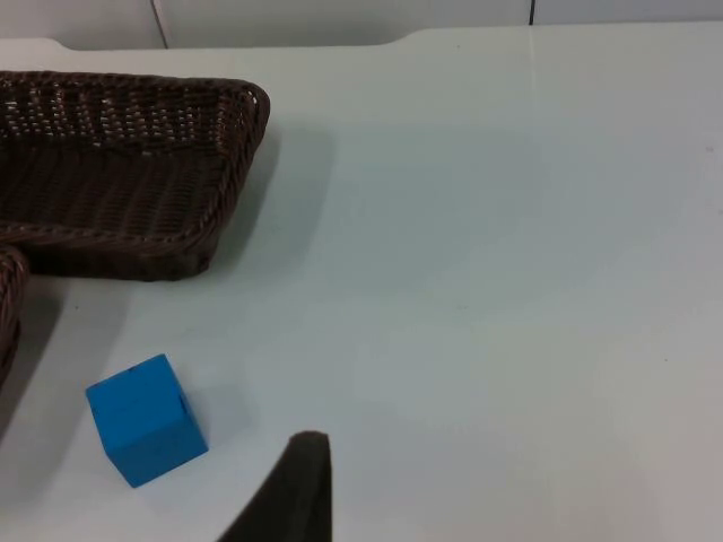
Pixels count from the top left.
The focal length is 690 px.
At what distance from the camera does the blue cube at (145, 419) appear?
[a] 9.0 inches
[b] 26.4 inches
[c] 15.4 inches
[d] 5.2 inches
[c] 15.4 inches
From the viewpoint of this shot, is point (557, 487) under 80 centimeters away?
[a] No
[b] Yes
[b] Yes
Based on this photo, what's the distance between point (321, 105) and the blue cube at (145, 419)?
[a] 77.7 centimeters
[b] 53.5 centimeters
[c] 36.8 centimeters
[c] 36.8 centimeters
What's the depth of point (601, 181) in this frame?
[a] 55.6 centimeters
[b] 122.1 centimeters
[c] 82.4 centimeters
[a] 55.6 centimeters
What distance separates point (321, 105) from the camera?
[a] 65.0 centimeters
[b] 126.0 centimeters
[a] 65.0 centimeters
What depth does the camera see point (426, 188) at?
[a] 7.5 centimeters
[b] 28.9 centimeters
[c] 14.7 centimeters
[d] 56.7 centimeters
[d] 56.7 centimeters
